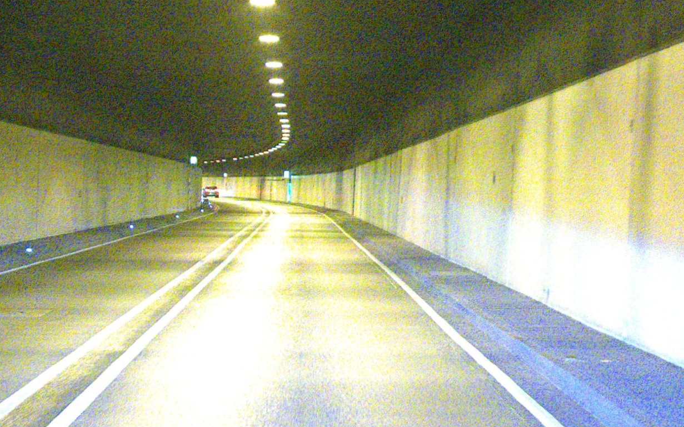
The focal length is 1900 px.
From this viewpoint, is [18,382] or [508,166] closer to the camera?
[18,382]

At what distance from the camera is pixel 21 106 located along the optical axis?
4141 cm

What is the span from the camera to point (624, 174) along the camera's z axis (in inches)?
743

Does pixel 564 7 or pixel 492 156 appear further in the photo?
pixel 492 156

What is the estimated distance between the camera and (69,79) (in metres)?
49.3

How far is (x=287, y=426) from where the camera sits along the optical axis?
12.7 meters

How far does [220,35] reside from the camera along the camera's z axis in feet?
134

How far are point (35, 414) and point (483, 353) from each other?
6593 mm

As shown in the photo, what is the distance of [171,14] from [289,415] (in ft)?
77.6

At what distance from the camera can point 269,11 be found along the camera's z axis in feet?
116

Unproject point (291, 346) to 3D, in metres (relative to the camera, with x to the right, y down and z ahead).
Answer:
(-0.51, 1.34, 19.27)

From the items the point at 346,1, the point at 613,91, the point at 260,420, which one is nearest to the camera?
the point at 260,420

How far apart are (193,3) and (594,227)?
14.7m

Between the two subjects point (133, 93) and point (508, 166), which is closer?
point (508, 166)

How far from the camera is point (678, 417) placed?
12.4m

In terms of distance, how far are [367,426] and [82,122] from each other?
1583 inches

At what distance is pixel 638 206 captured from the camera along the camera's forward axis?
1811 centimetres

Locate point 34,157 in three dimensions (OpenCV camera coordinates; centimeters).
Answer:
(-706, -128, 4369)

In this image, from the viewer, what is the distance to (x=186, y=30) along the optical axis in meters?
39.8

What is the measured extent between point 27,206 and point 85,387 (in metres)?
28.2

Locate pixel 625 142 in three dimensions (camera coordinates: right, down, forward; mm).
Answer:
(2840, -703, 19066)

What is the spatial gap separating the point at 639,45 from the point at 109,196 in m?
42.7

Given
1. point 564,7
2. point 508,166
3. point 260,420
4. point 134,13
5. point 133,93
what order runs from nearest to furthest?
1. point 260,420
2. point 564,7
3. point 508,166
4. point 134,13
5. point 133,93
